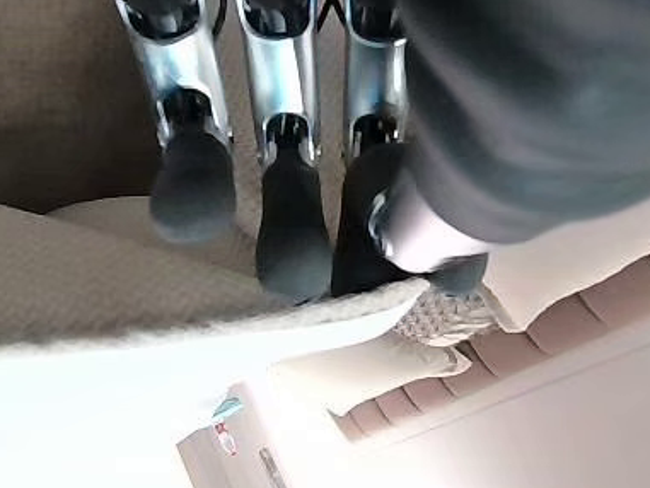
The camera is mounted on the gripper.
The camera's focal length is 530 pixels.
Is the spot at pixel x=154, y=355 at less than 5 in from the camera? No
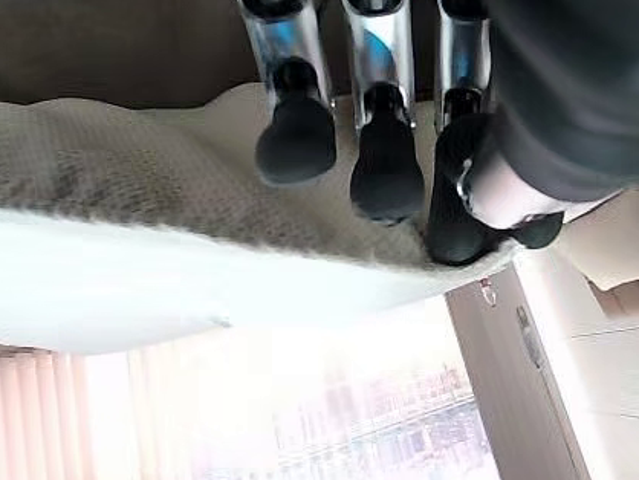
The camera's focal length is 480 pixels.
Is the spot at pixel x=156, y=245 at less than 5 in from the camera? No
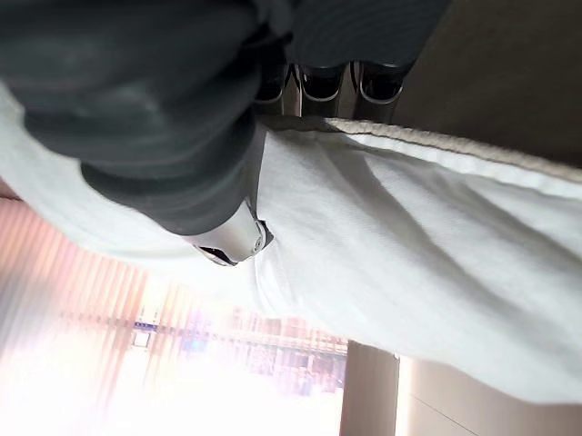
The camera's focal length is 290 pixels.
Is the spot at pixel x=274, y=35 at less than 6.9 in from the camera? Yes
